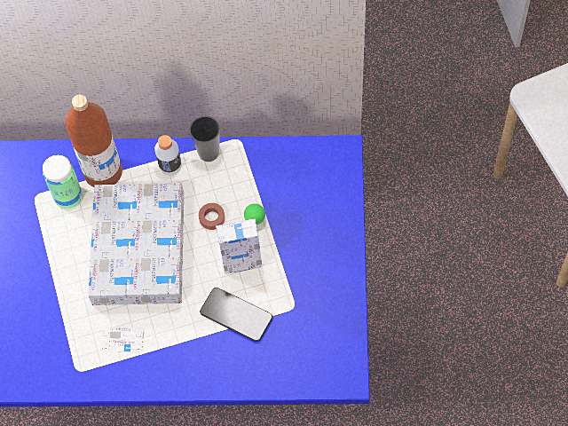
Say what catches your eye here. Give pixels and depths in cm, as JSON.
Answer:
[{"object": "cup", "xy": [206, 138], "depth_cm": 298.3}, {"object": "phone", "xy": [236, 314], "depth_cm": 281.3}]

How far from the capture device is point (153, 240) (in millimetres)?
2846

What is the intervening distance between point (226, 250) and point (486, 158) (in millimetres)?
1384

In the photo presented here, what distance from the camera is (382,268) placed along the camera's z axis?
376.8cm

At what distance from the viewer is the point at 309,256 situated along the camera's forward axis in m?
2.876

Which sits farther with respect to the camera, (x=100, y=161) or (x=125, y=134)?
(x=125, y=134)

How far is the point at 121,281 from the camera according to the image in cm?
280.5

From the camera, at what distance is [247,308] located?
2.818 m

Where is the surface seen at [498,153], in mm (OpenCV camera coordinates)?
(612, -169, 3766)

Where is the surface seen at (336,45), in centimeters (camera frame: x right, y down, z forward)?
(12.5, -39.6, 311.7)

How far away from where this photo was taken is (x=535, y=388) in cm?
359.7

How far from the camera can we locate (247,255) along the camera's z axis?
9.173 feet

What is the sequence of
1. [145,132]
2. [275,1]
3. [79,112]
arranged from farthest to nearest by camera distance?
1. [145,132]
2. [275,1]
3. [79,112]

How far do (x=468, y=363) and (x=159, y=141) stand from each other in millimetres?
1223

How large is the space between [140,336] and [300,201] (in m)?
0.466

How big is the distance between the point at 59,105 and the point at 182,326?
835 millimetres

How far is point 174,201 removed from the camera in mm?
2885

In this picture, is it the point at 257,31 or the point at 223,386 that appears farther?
the point at 257,31
